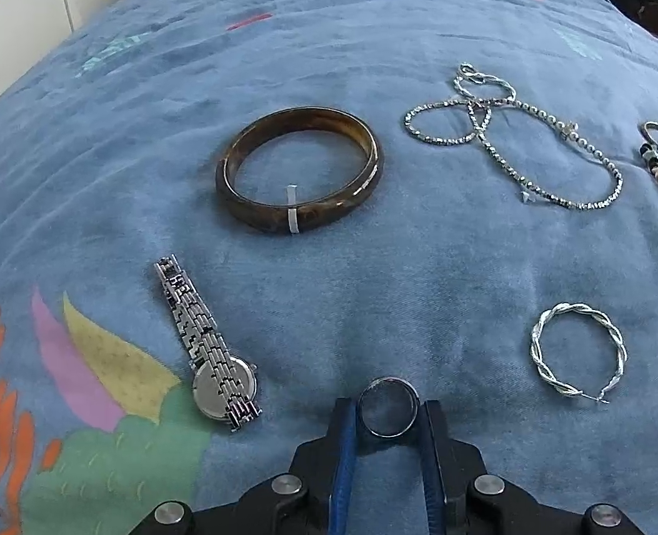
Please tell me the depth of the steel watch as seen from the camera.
About 12.5 cm.
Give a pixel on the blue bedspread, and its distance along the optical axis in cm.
379,43, 26.1 cm
